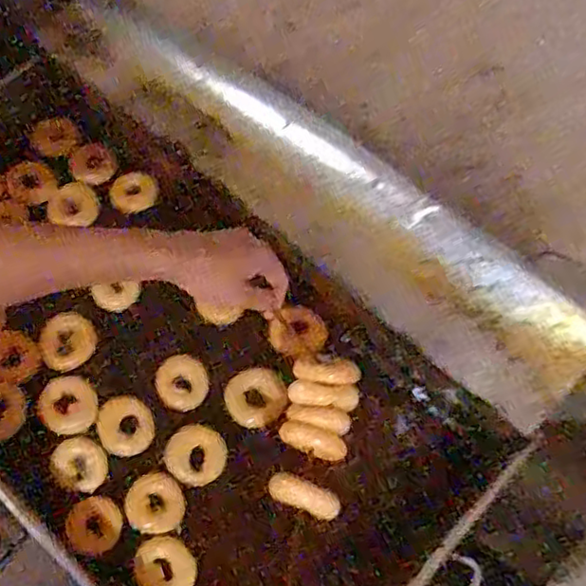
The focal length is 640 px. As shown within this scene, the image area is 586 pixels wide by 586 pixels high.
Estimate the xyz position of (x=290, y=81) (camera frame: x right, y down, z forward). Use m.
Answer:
(-0.012, -0.261, 0.829)

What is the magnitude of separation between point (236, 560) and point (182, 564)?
65 millimetres

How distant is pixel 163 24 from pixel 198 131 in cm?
15.1

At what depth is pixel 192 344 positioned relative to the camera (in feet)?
2.879

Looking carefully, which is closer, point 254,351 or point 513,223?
point 513,223

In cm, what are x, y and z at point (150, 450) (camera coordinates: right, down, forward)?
(-18.7, 20.4, 79.7)

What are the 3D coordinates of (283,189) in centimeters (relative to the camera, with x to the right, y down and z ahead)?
(-2.3, -14.1, 90.7)

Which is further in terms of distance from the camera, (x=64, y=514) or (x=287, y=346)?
(x=287, y=346)

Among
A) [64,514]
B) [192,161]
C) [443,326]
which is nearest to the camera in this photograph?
[64,514]

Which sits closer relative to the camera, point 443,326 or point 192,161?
point 443,326

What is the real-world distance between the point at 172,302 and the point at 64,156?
280 mm

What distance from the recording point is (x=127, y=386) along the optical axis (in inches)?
32.59

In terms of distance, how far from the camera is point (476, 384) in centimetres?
83.7

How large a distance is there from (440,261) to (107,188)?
490 mm

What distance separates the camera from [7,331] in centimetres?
80.6

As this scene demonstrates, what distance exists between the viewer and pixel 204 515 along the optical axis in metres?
0.776

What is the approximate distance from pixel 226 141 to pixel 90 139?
20.4 cm

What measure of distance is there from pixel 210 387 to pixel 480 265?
1.181ft

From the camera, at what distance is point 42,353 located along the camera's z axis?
0.812m

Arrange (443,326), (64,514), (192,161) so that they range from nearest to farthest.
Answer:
(64,514), (443,326), (192,161)

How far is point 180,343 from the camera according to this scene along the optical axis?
874 millimetres

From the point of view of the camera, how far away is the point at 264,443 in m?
0.829

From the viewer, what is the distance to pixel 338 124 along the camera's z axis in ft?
2.741
